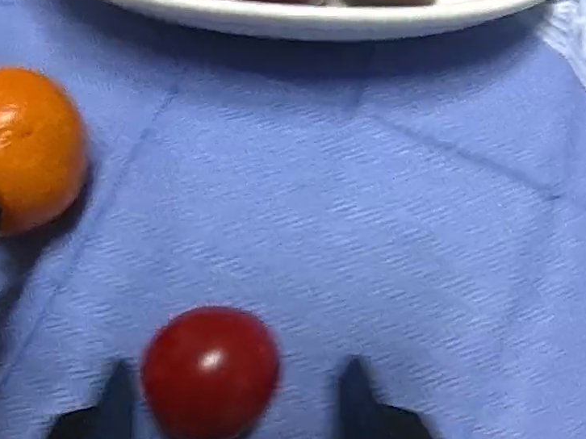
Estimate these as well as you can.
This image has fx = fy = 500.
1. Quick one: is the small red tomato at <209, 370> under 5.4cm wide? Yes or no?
Yes.
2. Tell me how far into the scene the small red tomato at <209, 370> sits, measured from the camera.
10.4cm.
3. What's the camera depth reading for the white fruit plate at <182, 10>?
12.7cm.
